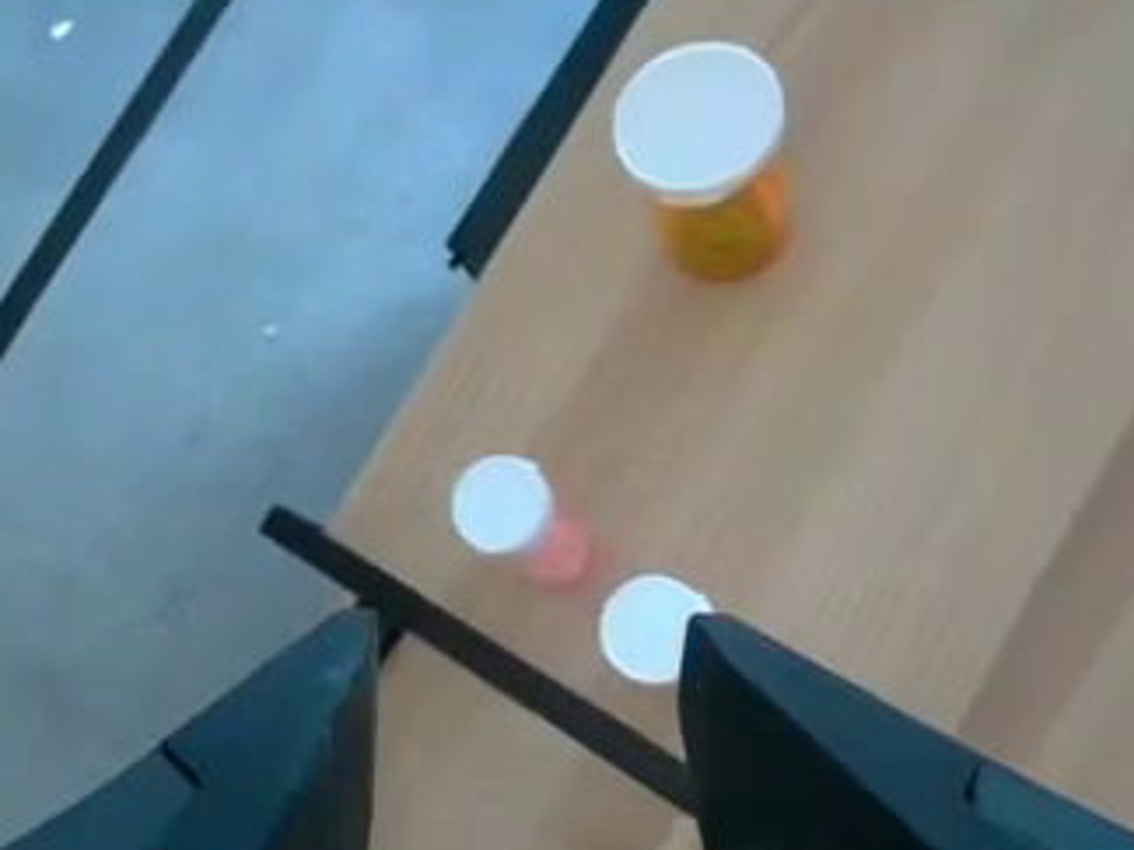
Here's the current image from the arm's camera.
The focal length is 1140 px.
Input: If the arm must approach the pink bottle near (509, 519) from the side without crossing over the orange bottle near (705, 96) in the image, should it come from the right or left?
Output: left
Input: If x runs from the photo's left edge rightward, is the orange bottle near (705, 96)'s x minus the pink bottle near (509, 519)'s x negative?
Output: no
